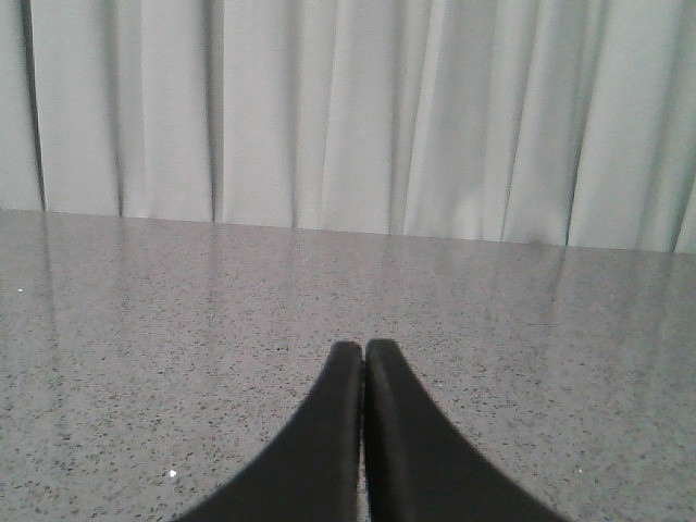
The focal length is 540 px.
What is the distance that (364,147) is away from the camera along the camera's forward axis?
2.365ft

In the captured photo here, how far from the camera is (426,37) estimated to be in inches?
27.01

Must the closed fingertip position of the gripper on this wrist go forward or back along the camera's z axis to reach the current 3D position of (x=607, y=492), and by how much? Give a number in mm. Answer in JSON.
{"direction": "forward", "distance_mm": 159}

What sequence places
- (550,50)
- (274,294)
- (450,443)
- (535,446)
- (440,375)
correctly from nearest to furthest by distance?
(450,443), (535,446), (440,375), (274,294), (550,50)

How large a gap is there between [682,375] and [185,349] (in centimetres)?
37.2

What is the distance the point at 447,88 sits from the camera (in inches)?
27.27

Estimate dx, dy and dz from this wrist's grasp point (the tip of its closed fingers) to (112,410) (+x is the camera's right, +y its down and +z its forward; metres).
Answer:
(-0.132, 0.073, 0.202)

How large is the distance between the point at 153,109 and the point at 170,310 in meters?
0.348

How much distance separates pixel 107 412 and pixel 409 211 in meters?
0.502

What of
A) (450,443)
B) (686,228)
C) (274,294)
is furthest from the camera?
(686,228)

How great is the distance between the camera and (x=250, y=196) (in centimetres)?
74.2

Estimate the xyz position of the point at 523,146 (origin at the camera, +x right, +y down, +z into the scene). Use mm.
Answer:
(249, -120, 708)

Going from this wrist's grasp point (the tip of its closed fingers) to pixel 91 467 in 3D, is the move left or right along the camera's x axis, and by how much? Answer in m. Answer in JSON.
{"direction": "left", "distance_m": 0.123}

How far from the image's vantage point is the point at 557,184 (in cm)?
73.2

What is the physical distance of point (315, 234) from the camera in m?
0.722

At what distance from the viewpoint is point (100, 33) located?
2.310 ft

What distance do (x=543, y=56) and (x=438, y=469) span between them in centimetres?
69.7

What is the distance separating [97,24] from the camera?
70.1 centimetres

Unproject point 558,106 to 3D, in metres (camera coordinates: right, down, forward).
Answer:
(0.292, -0.171, 0.701)

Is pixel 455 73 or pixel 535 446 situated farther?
pixel 455 73

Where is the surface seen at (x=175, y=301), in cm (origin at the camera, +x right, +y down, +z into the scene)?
(-14.1, 5.7, 48.1)

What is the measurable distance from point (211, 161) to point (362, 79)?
0.232m

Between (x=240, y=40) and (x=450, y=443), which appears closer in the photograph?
(x=450, y=443)

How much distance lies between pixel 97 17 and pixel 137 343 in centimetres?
49.2

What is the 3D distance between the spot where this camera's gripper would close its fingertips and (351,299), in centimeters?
39.2

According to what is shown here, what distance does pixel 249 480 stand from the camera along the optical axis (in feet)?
0.217
